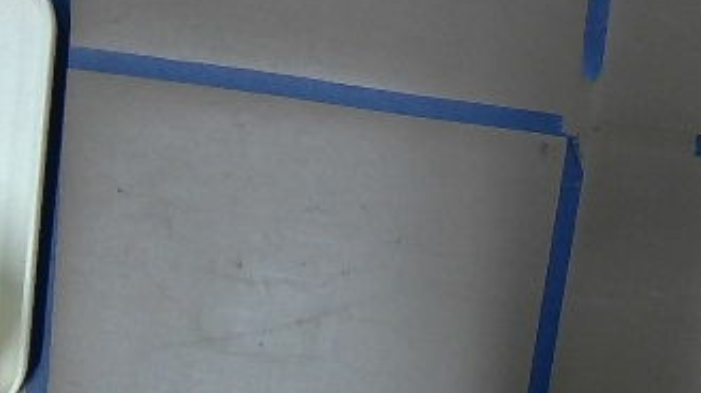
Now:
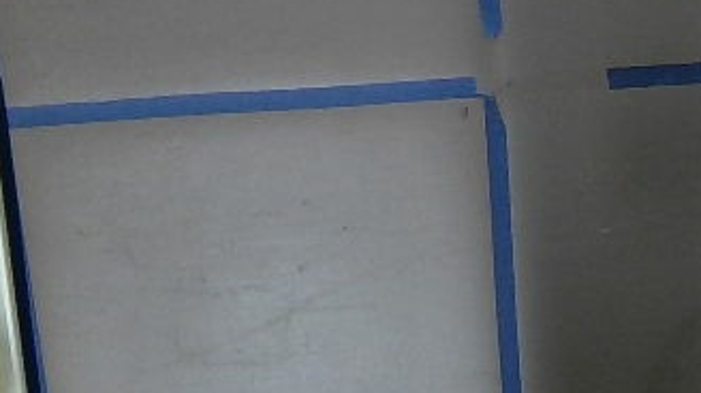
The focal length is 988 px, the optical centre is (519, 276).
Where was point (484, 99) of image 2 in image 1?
[567, 139]
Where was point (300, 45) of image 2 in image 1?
[392, 46]
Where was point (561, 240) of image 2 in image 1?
[613, 296]
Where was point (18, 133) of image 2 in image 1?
[76, 74]
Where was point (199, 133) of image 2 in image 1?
[268, 114]
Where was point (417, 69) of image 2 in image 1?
[507, 95]
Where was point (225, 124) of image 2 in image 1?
[297, 110]
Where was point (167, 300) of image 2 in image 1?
[197, 277]
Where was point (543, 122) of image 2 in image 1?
[622, 175]
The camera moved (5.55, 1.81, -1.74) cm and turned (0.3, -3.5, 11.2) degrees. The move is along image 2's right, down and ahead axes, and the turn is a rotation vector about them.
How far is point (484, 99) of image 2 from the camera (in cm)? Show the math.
In image 1: (567, 139)
Lens distortion: small
Without the rotation = (567, 139) rotated by (-0.3, 3.5, -11.2) degrees = (600, 131)
Parallax in x = 600 - 484 = 116 px
Pixels from centre = 600 - 519 = 81 px
Depth = (focal length · move right - pixels from centre · move ahead) / parallax = (988 · 5.55 - 81 · (-1.74)) / 116 = (5483.4 - (-140.94)) / 116 = 5624.34 / 116 = 48.5 cm
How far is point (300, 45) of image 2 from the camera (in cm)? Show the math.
In image 1: (392, 46)
Lens distortion: small
Without the rotation = (392, 46) rotated by (-0.3, 3.5, -11.2) degrees = (411, 76)
Parallax in x = 411 - 300 = 111 px
Pixels from centre = 411 - 519 = -108 px
Depth = (focal length · move right - pixels from centre · move ahead) / parallax = (988 · 5.55 - (-108) · (-1.74)) / 111 = (5483.4 - 187.92) / 111 = 5295.48 / 111 = 47.7 cm
